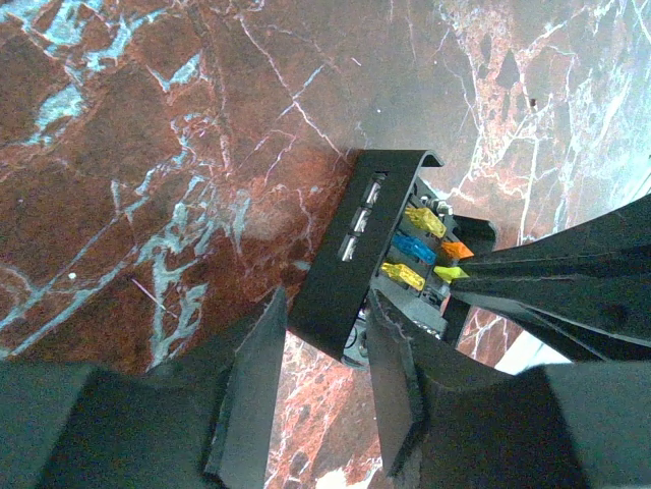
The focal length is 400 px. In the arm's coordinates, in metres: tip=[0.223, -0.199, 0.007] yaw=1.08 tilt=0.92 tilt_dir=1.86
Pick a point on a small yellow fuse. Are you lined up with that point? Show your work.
Small yellow fuse: at (449, 274)
Where the gripper would land if it went straight down: (287, 283)
Offset right in the picture ≈ 0.067 m
Offset up in the picture ≈ -0.004 m
Picture right, in the arm's axes = (cos(yaw), sin(yaw)) = (cos(1.08), sin(1.08)) = (0.471, 0.882)
Picture up, in the arm's axes = (-sin(yaw), cos(yaw)) = (-0.882, 0.471)
Move = offset right × picture right + offset up × picture up = 0.067 × (0.471, 0.882) + (-0.004) × (-0.882, 0.471) = (0.035, 0.057) m
Goal = tip + move = (0.223, -0.199) + (0.035, 0.057) = (0.258, -0.142) m
Distance to move = √(0.035² + 0.057²) = 0.067 m
Lined up (within 0.02 m)? 0.067 ≥ 0.02, so no
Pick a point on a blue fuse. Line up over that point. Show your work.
Blue fuse: at (410, 245)
Where the gripper would land if it went straight down: (287, 283)
Offset right in the picture ≈ 0.039 m
Offset up in the picture ≈ 0.014 m
Picture right, in the arm's axes = (cos(yaw), sin(yaw)) = (cos(1.08), sin(1.08)) = (0.471, 0.882)
Picture up, in the arm's axes = (-sin(yaw), cos(yaw)) = (-0.882, 0.471)
Move = offset right × picture right + offset up × picture up = 0.039 × (0.471, 0.882) + 0.014 × (-0.882, 0.471) = (0.006, 0.041) m
Goal = tip + move = (0.223, -0.199) + (0.006, 0.041) = (0.229, -0.158) m
Distance to move = √(0.006² + 0.041²) = 0.041 m
Already lined up (within 0.02 m)? 0.041 ≥ 0.02, so no
